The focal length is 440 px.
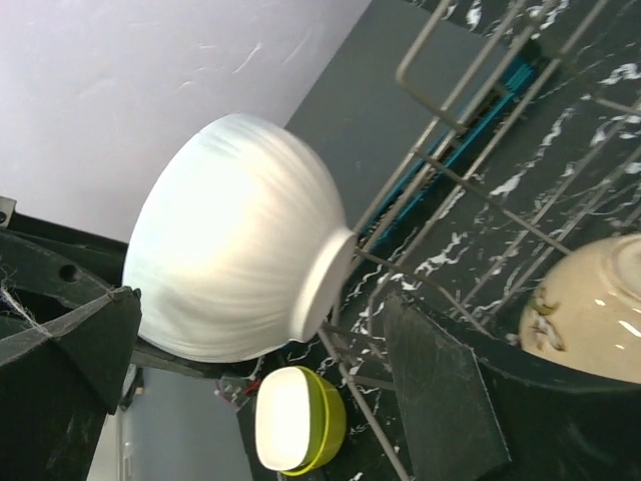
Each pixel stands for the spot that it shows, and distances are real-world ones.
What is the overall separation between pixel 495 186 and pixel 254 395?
1.390 ft

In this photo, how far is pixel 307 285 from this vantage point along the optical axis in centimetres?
17.2

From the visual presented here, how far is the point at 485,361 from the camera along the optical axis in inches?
3.33

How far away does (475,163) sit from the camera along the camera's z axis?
0.471 m

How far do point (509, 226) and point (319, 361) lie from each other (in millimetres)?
272

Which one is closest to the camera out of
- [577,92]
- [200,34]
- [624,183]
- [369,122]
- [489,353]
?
[489,353]

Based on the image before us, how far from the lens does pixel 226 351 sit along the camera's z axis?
0.570ft

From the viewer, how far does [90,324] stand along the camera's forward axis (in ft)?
0.344

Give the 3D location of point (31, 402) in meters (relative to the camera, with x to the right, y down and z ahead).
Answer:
(-0.056, 0.031, 0.078)

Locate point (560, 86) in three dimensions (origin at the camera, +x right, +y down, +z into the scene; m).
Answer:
(0.224, -0.144, 0.428)

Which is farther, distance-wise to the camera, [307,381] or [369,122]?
[369,122]

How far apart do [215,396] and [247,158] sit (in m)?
0.624

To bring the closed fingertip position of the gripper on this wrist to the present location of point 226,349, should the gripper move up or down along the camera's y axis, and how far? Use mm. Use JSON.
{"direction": "down", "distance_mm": 25}

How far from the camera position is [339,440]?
0.454 m

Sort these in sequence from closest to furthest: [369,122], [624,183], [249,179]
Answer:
[249,179] < [624,183] < [369,122]

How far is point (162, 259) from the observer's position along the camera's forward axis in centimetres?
15.4

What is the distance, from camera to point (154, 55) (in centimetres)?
61.0

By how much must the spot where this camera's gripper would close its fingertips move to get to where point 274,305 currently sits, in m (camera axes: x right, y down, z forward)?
(0.004, 0.006, 0.019)

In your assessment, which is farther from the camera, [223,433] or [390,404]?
[223,433]

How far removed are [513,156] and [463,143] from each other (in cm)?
5.7

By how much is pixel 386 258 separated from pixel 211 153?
38.2cm

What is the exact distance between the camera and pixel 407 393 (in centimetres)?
12.4

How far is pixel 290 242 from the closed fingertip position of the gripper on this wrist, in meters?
0.026

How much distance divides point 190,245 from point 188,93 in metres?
0.579

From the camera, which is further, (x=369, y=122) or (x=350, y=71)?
(x=350, y=71)

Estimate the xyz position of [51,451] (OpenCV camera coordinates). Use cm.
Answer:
(-5.7, 4.5, 8.6)

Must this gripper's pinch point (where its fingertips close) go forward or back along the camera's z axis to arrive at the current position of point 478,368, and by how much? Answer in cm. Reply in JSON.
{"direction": "back", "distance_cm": 6.5}
